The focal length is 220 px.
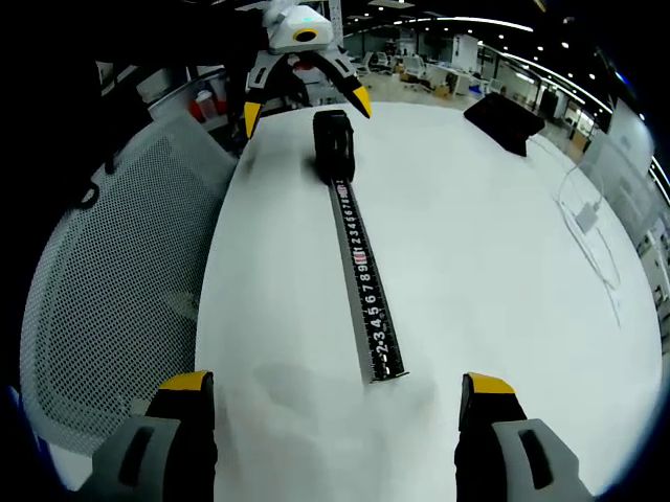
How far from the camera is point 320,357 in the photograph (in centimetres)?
15.6

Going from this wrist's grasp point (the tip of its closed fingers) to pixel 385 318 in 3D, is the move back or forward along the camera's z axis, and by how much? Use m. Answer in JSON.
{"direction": "forward", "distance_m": 0.033}

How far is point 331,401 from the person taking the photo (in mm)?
137

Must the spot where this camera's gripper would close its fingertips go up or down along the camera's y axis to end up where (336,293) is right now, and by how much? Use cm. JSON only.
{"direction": "up", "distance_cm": 3.9}

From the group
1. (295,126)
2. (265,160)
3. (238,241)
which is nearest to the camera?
(238,241)

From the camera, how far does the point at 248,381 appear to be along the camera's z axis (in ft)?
0.477

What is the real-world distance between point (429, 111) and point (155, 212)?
627 millimetres

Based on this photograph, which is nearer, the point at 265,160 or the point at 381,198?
the point at 381,198

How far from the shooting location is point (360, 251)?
0.638ft

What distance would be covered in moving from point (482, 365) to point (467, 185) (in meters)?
0.238

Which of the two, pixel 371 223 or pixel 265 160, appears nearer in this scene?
pixel 371 223

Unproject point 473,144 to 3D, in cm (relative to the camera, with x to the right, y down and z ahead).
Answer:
(27.8, -24.6, 33.8)

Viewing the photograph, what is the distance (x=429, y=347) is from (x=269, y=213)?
0.703 ft

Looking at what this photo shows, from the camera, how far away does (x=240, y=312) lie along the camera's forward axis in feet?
0.584

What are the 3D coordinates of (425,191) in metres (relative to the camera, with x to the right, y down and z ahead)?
(0.111, -0.093, 0.251)

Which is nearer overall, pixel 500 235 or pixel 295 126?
pixel 500 235

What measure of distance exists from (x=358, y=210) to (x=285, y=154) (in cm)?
19.1

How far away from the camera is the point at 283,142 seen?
0.351 m

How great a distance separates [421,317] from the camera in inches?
6.60

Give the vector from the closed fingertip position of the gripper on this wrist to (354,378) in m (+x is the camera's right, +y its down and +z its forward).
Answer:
(0.009, 0.019, 0.020)

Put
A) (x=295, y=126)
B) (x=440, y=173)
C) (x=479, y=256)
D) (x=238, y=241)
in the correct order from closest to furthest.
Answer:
(x=479, y=256)
(x=238, y=241)
(x=440, y=173)
(x=295, y=126)

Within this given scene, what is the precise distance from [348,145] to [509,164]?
1.105 ft

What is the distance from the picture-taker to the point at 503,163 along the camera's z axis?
0.997 ft

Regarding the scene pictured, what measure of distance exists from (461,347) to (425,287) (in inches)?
2.43

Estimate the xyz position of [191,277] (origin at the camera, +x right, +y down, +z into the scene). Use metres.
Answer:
(-0.168, 0.013, 0.215)

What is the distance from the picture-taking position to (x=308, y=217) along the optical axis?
236 millimetres

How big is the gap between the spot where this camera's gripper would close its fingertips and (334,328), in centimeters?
4.4
